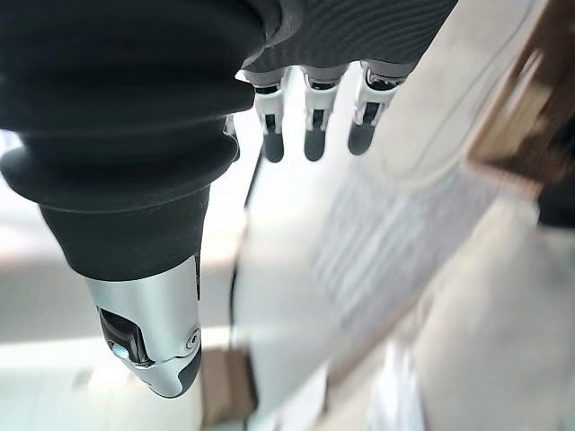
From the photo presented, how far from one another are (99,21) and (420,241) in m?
0.869

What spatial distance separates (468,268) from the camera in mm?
399

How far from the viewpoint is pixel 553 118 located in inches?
17.28

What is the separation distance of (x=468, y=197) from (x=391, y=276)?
0.317 m

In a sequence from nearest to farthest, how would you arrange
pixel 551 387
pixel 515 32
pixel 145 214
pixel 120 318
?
pixel 145 214, pixel 120 318, pixel 551 387, pixel 515 32

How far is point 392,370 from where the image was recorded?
378 millimetres

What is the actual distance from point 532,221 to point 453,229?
34.6 cm

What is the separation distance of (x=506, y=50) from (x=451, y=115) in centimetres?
16.1

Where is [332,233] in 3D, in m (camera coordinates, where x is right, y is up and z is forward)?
(0.240, -0.024, 1.180)

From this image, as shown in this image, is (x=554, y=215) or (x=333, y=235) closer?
(x=554, y=215)

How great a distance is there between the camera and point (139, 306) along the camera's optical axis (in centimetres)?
7.9

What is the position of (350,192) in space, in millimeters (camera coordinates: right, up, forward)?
(290, 137, 1087)

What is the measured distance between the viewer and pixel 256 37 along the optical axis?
60 mm

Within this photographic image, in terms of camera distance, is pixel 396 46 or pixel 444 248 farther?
pixel 444 248

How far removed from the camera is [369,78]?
0.441ft

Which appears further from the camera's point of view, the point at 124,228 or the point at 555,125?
the point at 555,125

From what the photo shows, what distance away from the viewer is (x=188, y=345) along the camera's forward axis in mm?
102

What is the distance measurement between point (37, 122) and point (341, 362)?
838 millimetres

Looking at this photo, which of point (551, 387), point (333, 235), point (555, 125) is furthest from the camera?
point (333, 235)

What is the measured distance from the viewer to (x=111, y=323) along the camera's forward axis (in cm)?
8.5

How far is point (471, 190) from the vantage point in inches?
26.57

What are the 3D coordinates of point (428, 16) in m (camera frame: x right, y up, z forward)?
(0.044, 0.062, 0.082)

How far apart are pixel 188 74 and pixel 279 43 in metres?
0.041
